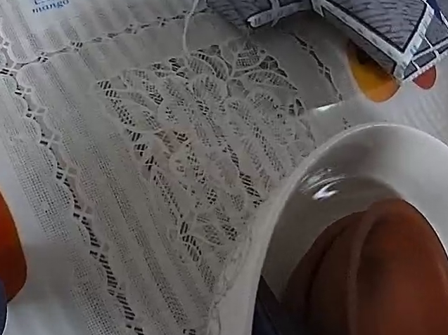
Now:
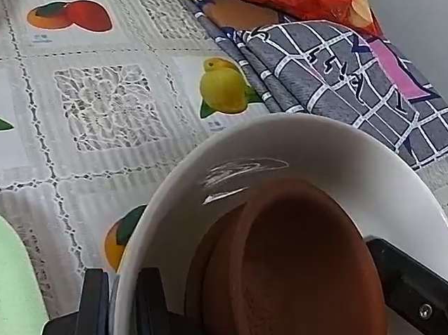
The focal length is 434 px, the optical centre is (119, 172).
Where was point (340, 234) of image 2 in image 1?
moved
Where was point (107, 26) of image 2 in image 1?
out of view
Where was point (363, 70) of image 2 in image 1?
out of view
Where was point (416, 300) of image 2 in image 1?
on the gripper
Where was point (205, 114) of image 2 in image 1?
out of view
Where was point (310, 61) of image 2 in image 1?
out of view
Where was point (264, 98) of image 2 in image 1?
out of view
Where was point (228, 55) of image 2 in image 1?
out of view
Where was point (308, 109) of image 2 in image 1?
out of view
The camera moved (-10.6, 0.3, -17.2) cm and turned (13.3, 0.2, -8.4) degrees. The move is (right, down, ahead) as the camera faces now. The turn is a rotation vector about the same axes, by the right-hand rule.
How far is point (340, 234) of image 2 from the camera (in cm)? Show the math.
Same point in image 1: it moved, so can't triangulate
Depth ≈ 12.3 cm
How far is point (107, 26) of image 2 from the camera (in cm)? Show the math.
Same point in image 1: out of view, so can't triangulate
Depth ≈ 40.2 cm
